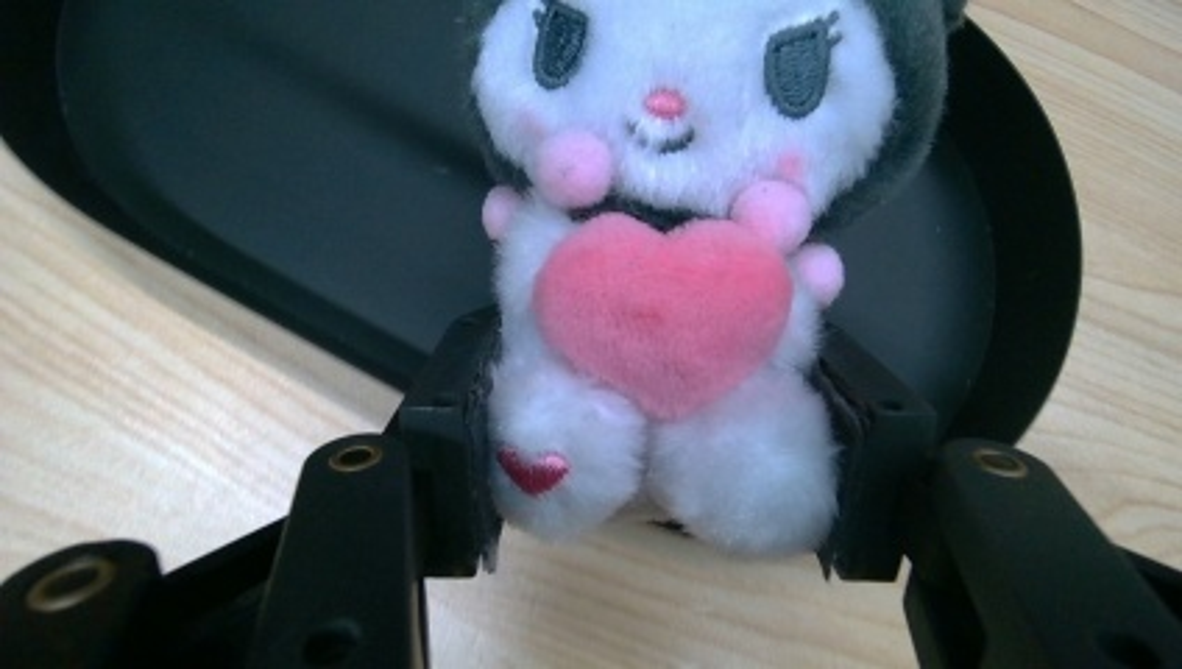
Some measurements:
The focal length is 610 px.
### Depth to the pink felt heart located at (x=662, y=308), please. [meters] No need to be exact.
0.06 meters.

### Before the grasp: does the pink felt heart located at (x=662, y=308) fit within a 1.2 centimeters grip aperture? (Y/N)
N.

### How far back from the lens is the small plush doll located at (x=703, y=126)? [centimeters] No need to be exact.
7 centimeters.

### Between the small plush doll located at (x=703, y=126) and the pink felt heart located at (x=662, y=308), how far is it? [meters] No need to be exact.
0.02 meters.

